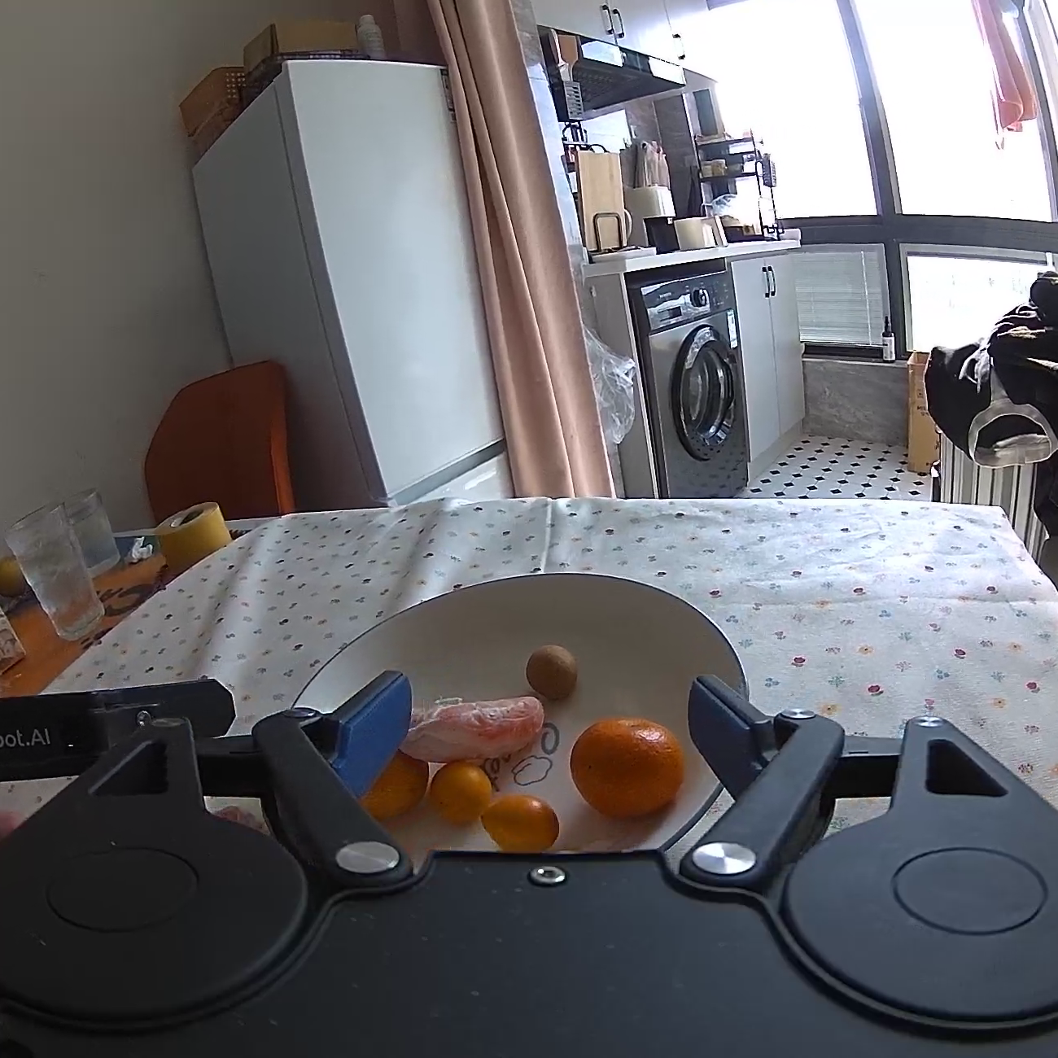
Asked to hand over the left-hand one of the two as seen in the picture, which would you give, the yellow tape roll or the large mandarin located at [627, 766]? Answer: the yellow tape roll
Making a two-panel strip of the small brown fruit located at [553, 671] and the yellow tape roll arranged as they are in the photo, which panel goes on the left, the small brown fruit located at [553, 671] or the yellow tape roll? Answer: the yellow tape roll
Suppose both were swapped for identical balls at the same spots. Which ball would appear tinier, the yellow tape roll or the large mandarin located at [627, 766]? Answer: the yellow tape roll
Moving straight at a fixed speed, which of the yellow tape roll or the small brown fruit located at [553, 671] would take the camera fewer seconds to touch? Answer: the small brown fruit
